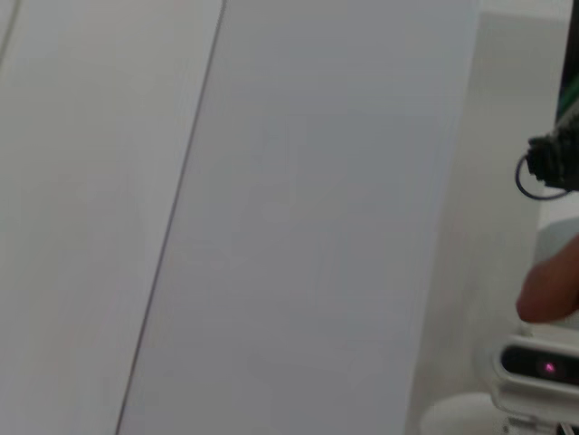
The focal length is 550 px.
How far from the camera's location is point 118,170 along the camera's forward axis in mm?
646

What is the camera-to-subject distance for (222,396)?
2.445ft

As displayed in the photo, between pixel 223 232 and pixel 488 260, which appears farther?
pixel 488 260

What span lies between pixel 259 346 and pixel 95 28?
43.7 cm

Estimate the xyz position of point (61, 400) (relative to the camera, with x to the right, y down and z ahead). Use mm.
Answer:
(-251, 204, 630)

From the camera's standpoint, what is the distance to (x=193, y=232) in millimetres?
777

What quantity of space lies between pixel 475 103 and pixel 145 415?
1114mm

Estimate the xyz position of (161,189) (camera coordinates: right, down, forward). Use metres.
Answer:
(-0.168, -0.042, 0.760)

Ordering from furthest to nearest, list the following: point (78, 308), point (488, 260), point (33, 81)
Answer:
point (488, 260), point (78, 308), point (33, 81)

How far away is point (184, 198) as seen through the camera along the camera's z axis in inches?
30.90

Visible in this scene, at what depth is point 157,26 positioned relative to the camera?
66.5 centimetres

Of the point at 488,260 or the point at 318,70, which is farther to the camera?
the point at 488,260

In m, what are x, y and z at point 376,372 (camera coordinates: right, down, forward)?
(0.121, 0.199, 0.720)

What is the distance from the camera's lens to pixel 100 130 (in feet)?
1.960

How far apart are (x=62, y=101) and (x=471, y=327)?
1124 millimetres

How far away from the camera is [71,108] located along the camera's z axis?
0.543m

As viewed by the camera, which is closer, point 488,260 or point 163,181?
point 163,181

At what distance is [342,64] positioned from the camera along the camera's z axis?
773 mm

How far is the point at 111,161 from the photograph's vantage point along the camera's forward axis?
63.0cm

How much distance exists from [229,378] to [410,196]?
0.346 m

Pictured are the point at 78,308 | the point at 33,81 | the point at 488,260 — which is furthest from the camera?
the point at 488,260

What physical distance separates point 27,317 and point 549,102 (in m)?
1.326

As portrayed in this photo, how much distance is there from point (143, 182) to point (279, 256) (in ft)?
0.674
